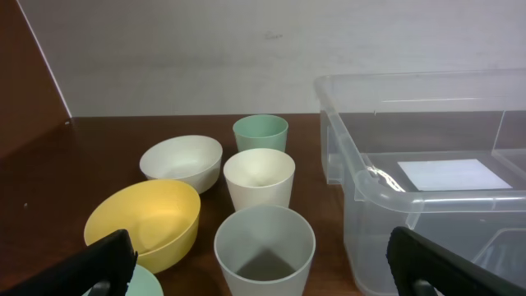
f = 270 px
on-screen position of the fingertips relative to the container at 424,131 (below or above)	below
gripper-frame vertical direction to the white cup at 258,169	down
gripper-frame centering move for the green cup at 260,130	0.3 inches left, then 3.3 inches down
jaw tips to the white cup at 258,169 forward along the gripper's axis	8.5 inches
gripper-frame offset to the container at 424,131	10.0 inches right, then 3.5 inches down, then 12.7 inches forward
